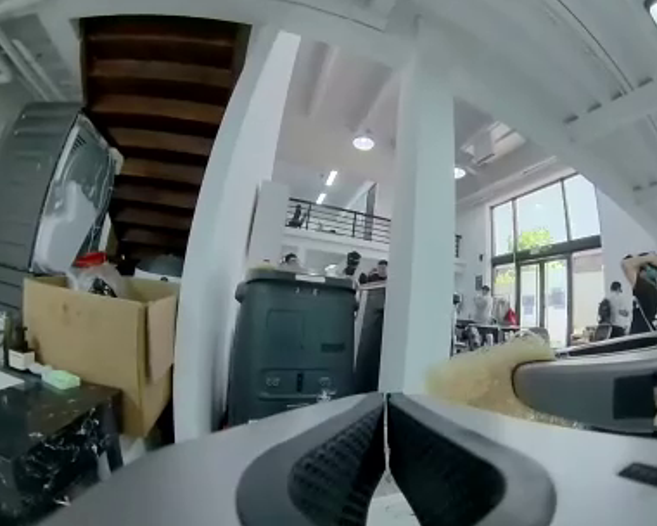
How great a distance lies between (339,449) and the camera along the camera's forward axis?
7.4 centimetres

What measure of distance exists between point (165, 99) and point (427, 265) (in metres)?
2.18

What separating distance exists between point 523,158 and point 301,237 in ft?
18.02

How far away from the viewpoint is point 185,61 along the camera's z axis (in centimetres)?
149.8

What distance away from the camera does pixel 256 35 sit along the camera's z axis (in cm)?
134.1

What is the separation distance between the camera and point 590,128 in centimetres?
138.0

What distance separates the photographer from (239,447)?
0.07 metres

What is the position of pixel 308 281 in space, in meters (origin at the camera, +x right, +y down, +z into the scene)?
(-0.085, 0.077, 1.117)

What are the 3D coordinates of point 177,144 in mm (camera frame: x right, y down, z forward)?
(-1230, -926, 1923)

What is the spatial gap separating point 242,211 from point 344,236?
452.0 centimetres

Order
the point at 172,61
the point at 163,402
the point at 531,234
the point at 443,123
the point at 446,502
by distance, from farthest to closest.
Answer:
the point at 531,234
the point at 172,61
the point at 443,123
the point at 163,402
the point at 446,502

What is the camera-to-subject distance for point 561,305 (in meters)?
4.40

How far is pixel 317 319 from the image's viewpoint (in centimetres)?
117.1

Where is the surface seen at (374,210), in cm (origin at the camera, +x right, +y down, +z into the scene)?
(105.5, -125.2, 602.6)

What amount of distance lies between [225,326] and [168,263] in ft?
1.84

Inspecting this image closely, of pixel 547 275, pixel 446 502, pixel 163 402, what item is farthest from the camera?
pixel 547 275

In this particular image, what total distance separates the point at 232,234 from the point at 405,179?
0.97m

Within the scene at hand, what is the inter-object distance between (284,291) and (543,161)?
6400 millimetres

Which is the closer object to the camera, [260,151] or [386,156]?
[260,151]

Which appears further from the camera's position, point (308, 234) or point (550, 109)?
point (308, 234)

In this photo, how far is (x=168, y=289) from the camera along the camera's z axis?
1.03 metres

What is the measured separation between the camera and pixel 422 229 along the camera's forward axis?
0.99 meters

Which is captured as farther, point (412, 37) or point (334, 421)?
point (412, 37)
